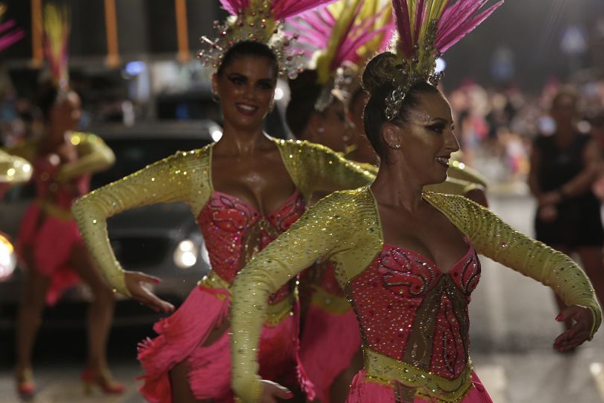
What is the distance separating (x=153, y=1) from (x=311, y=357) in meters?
21.4

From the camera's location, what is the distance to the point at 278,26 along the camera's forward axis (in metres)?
4.97

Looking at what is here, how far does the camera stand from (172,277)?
31.3ft

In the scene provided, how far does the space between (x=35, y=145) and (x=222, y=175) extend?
4.68 metres

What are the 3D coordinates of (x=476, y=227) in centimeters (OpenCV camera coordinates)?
(54, 8, 390)

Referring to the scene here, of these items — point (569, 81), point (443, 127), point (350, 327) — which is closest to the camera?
point (443, 127)

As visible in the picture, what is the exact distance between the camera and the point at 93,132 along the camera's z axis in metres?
11.7

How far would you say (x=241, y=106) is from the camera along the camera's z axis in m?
4.80

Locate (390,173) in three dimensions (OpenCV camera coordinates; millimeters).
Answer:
(271, -85, 3850)

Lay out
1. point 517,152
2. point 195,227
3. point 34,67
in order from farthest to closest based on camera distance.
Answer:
point 517,152 → point 34,67 → point 195,227

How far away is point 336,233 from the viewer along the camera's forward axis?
3.68 meters

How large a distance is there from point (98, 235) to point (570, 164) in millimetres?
6198

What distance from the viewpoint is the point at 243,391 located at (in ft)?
11.5

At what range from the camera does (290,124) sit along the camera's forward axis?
621 centimetres

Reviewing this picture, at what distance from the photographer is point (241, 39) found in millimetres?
4890

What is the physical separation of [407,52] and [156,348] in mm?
1674

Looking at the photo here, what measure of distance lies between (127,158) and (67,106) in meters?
2.18

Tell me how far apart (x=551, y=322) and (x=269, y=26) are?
6856 mm

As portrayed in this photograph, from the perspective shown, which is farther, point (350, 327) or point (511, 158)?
point (511, 158)

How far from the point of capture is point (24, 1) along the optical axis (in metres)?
25.1

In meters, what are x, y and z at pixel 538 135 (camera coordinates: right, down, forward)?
(2.01, -0.56, 10.67)

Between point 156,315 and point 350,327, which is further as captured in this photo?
point 156,315

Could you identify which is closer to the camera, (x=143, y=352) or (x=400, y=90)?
(x=400, y=90)
